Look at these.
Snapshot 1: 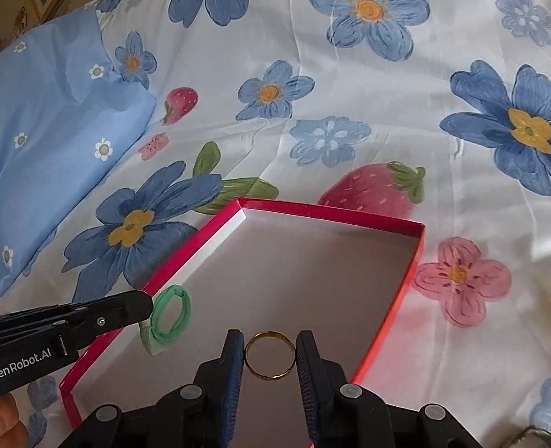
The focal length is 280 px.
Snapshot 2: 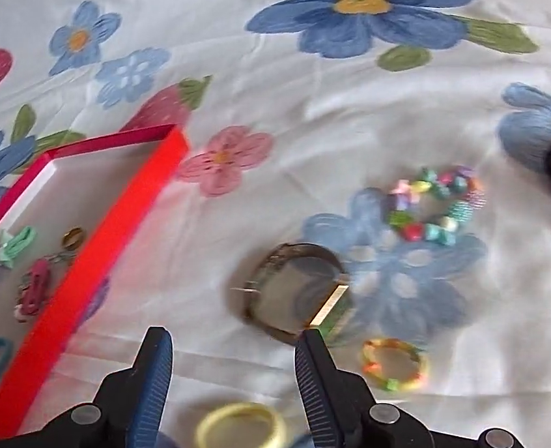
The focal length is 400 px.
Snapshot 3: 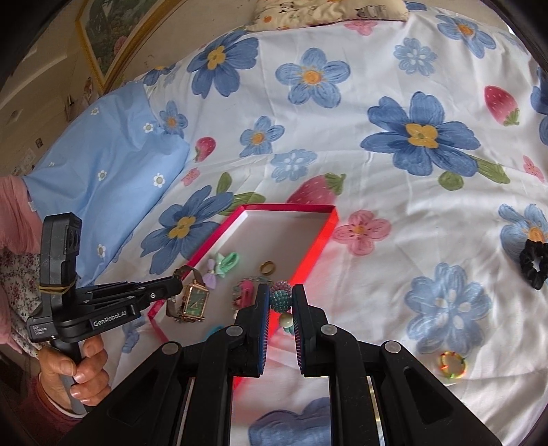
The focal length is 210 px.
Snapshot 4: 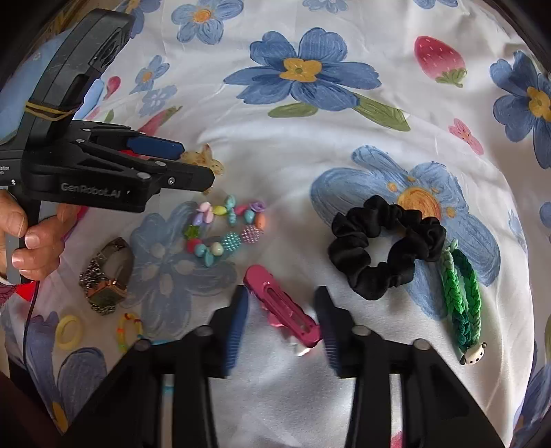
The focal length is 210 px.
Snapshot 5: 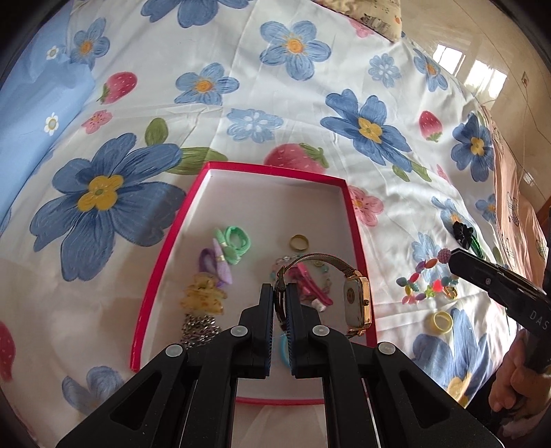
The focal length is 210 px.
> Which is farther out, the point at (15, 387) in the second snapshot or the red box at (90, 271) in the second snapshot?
the red box at (90, 271) in the second snapshot
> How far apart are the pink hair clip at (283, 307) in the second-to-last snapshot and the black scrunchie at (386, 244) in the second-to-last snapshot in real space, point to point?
74 mm
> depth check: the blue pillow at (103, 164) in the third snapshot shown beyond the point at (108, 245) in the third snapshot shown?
yes
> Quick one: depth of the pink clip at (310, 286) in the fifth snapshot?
209 mm
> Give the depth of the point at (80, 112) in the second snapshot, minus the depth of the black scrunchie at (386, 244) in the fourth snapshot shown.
360 mm
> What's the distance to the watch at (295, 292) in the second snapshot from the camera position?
218 mm
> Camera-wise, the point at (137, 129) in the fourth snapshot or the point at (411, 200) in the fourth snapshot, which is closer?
the point at (411, 200) in the fourth snapshot
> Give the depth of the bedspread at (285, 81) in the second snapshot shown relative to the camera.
360 mm
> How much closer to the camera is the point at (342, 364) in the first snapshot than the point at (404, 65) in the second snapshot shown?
175 mm
